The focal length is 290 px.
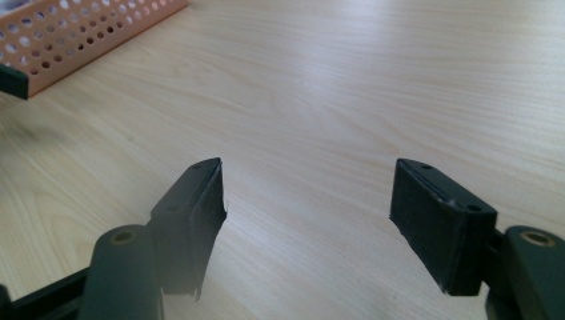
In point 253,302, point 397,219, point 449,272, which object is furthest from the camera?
point 253,302

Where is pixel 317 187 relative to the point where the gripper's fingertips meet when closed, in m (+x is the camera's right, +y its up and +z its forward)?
(0.014, -0.011, 0.076)

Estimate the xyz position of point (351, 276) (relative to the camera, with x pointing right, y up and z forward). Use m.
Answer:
(0.036, -0.060, 0.148)

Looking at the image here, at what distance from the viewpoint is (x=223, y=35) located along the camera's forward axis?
1.191 feet

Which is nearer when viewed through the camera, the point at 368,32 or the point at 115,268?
the point at 115,268

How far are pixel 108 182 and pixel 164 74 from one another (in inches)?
5.96

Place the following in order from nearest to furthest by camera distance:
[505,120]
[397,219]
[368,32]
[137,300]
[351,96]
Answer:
[137,300] → [397,219] → [505,120] → [351,96] → [368,32]

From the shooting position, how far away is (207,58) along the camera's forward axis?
33.2 cm

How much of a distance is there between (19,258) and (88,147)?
0.340 feet

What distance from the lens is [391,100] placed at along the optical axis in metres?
0.23

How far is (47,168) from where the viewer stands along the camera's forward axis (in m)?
0.25

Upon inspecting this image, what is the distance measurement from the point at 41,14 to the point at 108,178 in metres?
0.25

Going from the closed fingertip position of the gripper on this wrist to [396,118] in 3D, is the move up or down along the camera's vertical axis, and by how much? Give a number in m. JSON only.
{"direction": "up", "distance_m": 0.038}

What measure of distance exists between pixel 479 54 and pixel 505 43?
26 mm

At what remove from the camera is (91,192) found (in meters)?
0.22

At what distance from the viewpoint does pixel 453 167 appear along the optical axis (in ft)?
0.59

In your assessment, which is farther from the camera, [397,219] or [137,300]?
[397,219]

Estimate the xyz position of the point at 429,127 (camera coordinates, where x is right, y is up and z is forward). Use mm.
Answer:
(104, 23, 203)

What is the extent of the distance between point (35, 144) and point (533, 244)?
0.37m

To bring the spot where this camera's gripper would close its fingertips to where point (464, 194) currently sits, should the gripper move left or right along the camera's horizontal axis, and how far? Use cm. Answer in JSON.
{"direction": "right", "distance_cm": 3.8}

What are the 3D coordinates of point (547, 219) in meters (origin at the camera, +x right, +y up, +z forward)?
(0.137, -0.031, 0.148)

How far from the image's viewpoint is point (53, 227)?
0.679 feet

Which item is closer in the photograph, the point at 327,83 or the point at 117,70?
the point at 327,83

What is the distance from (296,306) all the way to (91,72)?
15.06 inches

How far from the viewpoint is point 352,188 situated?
183mm

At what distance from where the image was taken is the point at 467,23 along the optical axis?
10.99 inches

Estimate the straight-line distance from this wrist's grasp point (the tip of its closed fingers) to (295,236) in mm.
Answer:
68
